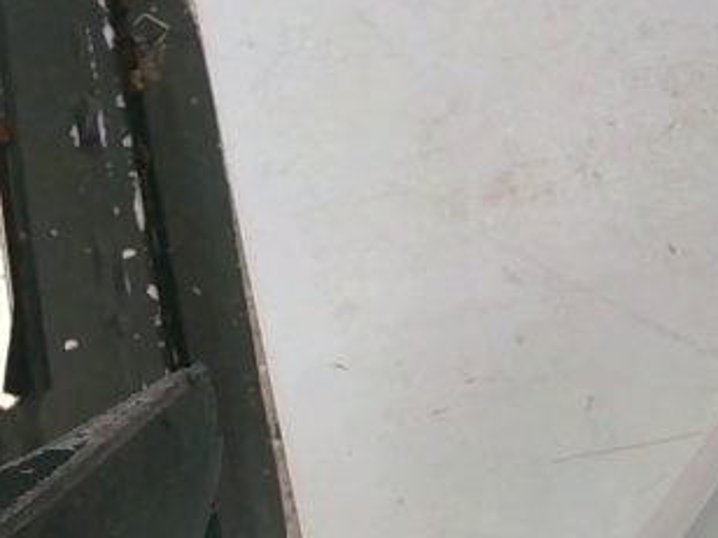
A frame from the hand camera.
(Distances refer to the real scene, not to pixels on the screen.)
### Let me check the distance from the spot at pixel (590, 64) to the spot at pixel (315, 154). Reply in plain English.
The vector from the spot at pixel (590, 64) to the spot at pixel (315, 154) has a length of 12.6cm.

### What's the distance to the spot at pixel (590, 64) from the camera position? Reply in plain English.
The distance between the camera and the spot at pixel (590, 64) comes out to 42.8cm.

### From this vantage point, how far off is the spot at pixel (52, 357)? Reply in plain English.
As far as I can tell, the spot at pixel (52, 357) is 37.1cm from the camera.

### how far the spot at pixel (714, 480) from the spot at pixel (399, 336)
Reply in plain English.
The distance separating the spot at pixel (714, 480) and the spot at pixel (399, 336) is roughly 13.1cm.

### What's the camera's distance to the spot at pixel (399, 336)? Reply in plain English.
From the viewpoint of this photo, the spot at pixel (399, 336) is 38.1cm away.

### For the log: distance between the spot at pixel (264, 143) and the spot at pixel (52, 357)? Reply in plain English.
The segment joining the spot at pixel (264, 143) and the spot at pixel (52, 357) has a length of 11.3cm.

